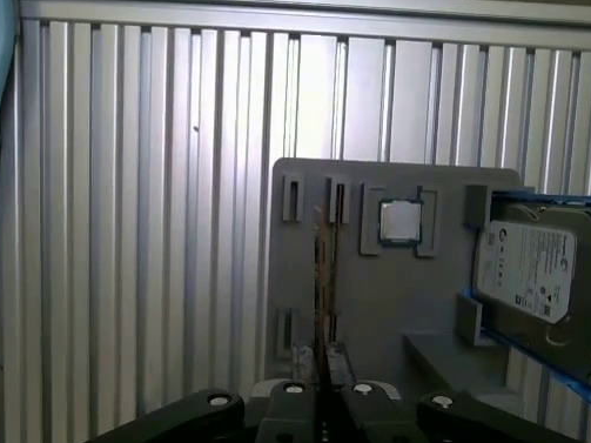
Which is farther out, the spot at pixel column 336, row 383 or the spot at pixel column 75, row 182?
spot at pixel column 75, row 182
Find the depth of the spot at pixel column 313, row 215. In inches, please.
14.8
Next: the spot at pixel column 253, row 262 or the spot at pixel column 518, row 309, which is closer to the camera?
spot at pixel column 518, row 309
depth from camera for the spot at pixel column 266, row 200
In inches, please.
15.1
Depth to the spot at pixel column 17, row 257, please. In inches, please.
14.7
